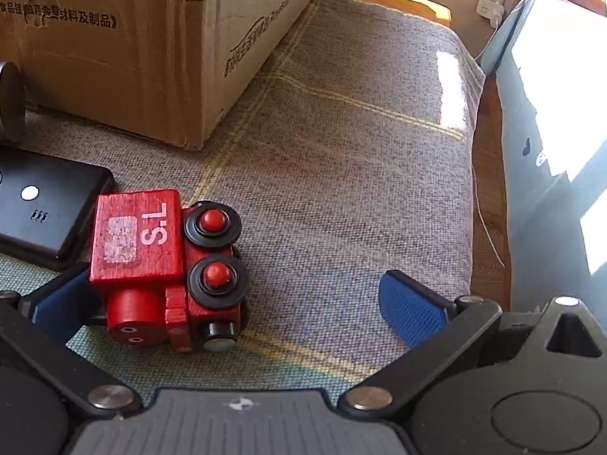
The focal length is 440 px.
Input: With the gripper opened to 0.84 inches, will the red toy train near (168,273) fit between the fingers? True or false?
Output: False.
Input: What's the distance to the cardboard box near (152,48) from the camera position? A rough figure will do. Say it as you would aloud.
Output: Six inches.
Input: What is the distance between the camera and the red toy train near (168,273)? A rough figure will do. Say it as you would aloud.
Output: Five inches.
